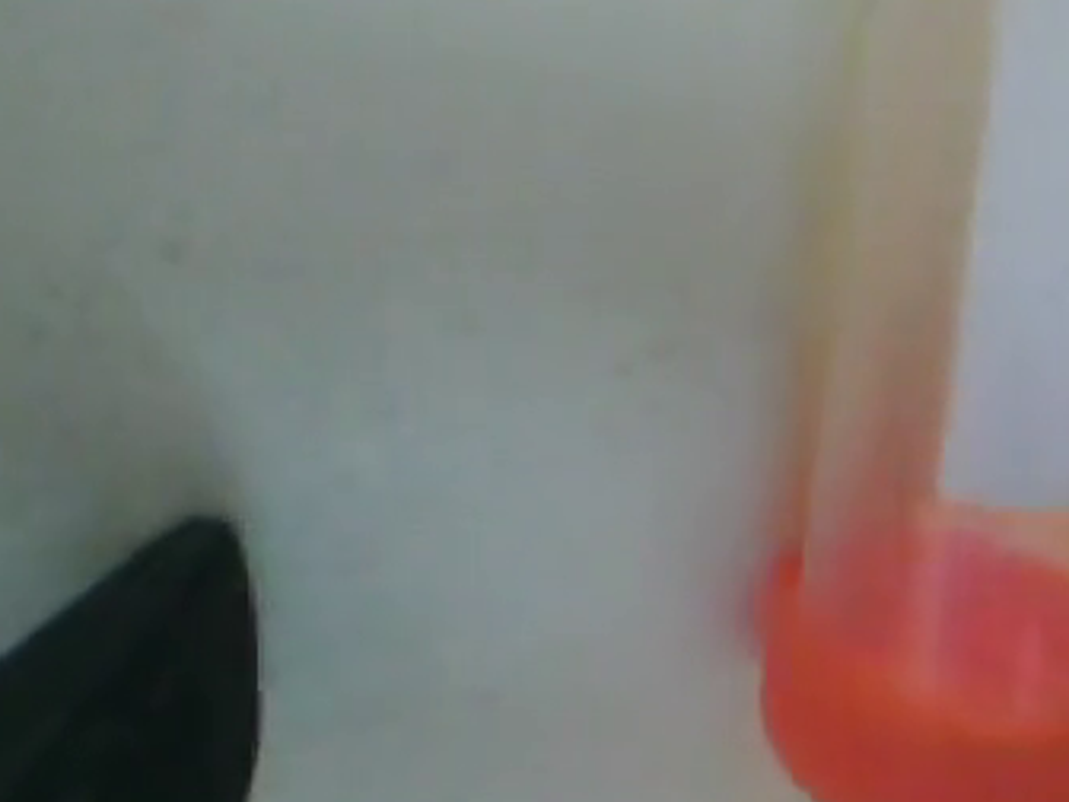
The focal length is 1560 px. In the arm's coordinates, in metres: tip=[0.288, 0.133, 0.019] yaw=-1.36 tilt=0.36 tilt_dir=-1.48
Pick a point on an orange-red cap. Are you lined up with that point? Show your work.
Orange-red cap: pixel (965, 784)
Where the gripper would land: (658, 516)
Offset right in the picture ≈ 0.022 m
Offset up in the picture ≈ -0.019 m
Picture right, in the arm's axes = (cos(yaw), sin(yaw)) = (cos(-1.36), sin(-1.36)) = (0.209, -0.978)
Picture up, in the arm's axes = (-sin(yaw), cos(yaw)) = (0.978, 0.209)
Move = offset right × picture right + offset up × picture up = 0.022 × (0.209, -0.978) + (-0.019) × (0.978, 0.209) = (-0.014, -0.025) m
Target = tip + move = (0.288, 0.133) + (-0.014, -0.025) = (0.274, 0.108) m
Length of the move = √((-0.014)² + (-0.025)²) = 0.029 m
Lined up (within 0.02 m)? 0.029 ≥ 0.02, so no
